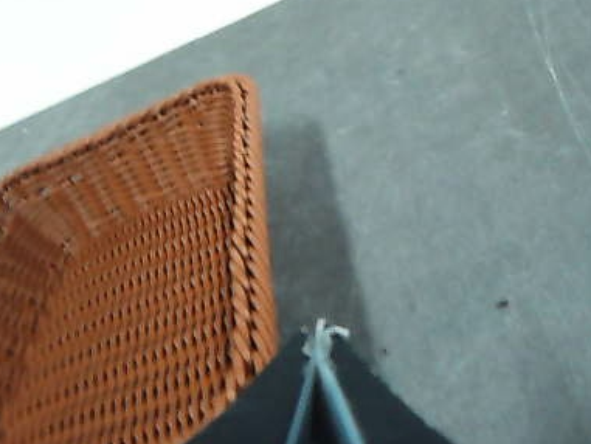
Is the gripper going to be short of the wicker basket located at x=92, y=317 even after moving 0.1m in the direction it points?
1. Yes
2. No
1
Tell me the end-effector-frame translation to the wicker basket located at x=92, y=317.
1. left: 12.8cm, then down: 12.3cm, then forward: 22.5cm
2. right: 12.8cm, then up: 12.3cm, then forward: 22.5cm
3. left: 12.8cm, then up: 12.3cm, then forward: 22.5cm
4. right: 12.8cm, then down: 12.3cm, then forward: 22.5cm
1
